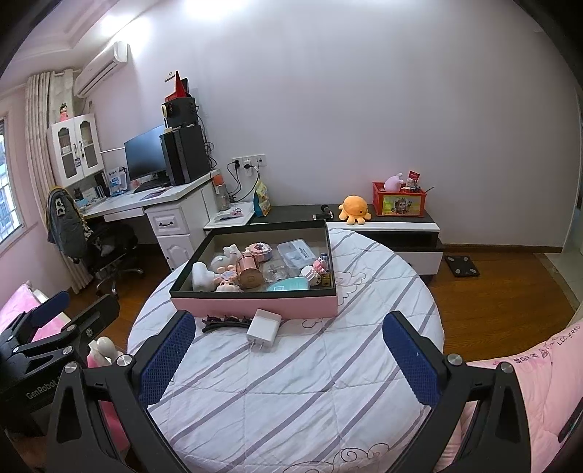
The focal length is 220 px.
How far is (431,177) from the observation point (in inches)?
50.96

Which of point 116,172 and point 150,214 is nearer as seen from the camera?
point 150,214

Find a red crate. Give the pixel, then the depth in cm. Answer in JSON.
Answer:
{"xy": [399, 199], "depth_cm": 122.7}

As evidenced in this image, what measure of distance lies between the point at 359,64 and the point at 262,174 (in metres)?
1.04

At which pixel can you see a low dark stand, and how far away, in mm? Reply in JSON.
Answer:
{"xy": [386, 222], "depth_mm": 1228}

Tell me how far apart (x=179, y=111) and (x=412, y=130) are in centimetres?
150.9

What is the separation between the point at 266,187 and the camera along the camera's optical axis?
1.52 metres

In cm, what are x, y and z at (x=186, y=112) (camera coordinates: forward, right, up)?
(115.9, -66.1, 89.8)

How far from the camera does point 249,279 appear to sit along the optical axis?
402mm

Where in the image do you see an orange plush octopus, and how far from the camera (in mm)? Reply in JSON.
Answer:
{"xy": [354, 208], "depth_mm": 1232}

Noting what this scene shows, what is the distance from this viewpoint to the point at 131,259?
1.78 m

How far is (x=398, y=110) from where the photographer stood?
111.8 centimetres

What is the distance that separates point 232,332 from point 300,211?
3.999 ft

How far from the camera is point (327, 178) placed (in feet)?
4.81

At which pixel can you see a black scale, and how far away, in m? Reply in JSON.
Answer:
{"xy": [462, 266], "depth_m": 1.330}

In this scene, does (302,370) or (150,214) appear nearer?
(302,370)

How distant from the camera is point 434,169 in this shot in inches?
49.61

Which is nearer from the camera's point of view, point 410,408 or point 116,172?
point 410,408

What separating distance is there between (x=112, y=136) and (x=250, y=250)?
2.26 meters

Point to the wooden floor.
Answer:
(491,291)

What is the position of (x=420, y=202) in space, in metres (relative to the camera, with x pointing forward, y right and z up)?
(1.200, 0.823, 0.295)

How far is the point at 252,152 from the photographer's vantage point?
145.4 cm
